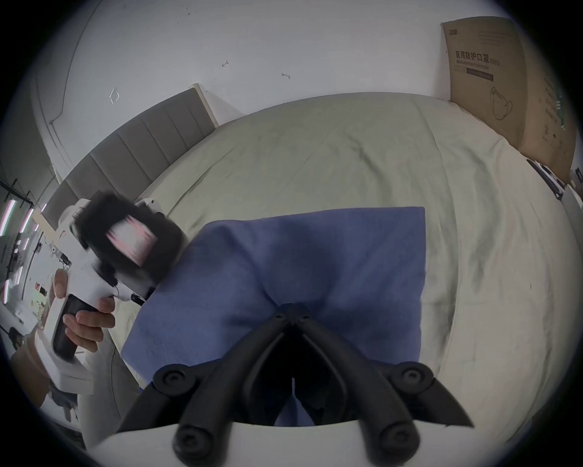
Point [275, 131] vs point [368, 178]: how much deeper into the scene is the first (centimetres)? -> 23 cm.
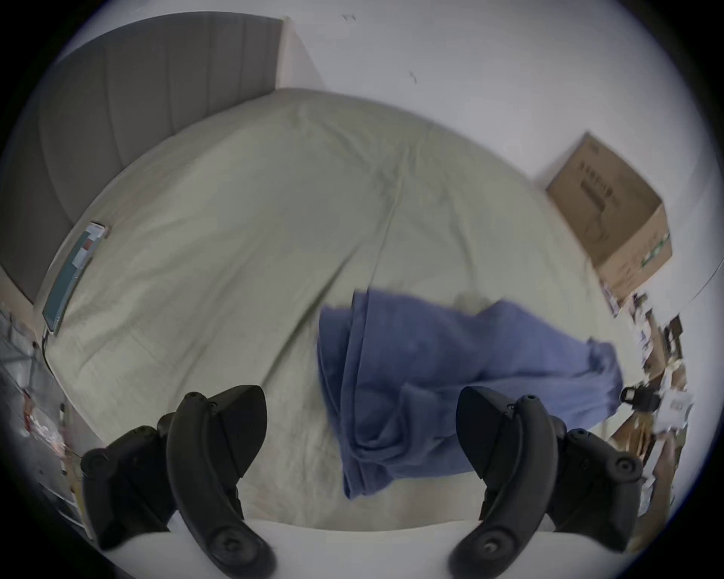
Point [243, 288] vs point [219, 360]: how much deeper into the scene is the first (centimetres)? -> 3 cm.
